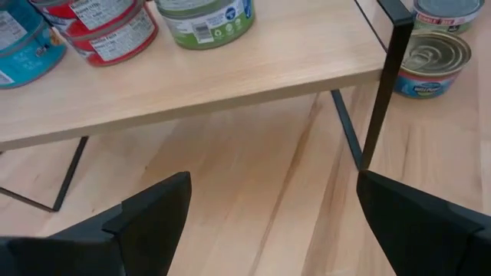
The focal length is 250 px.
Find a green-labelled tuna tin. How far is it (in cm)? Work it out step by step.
Pixel: (203, 31)
Opposite edges: (171, 32), (253, 18)
Apparent size = sqrt((253 - 171)^2 + (32 - 18)^2) = 83 px
True size ≈ 7.7 cm
Distance = focal length * true size / apparent size = 250 * 7.7 / 83 = 23.2 cm
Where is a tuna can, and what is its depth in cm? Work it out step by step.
Pixel: (437, 56)
Opposite edges: (423, 97), (445, 33)
Apparent size = sqrt((445 - 423)^2 + (97 - 33)^2) = 68 px
True size ≈ 8.5 cm
Distance = focal length * true size / apparent size = 250 * 8.5 / 68 = 31.2 cm
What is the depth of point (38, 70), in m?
0.26
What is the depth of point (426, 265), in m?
0.07
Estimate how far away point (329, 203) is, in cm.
27.4
